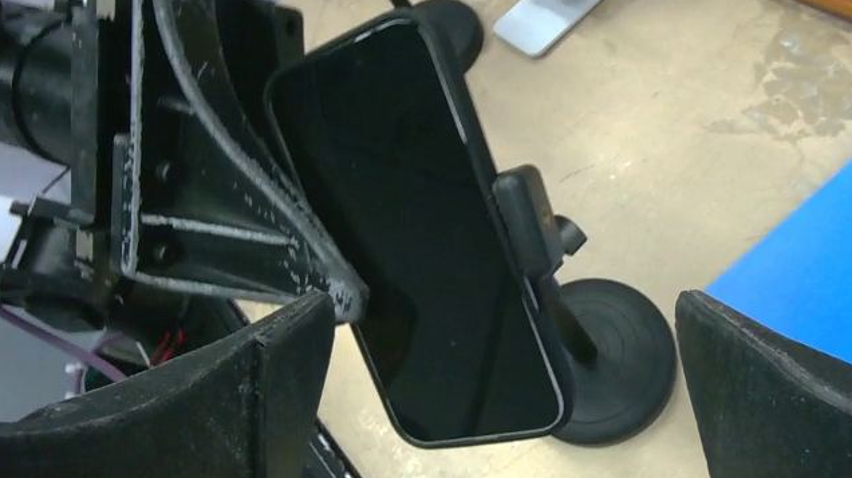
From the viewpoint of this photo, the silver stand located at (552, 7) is 53.5 centimeters away.
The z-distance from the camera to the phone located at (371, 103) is 18.9 centimeters.
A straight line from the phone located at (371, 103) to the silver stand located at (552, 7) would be 39.5 centimeters long.
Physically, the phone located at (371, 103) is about 15.0 centimeters in length.
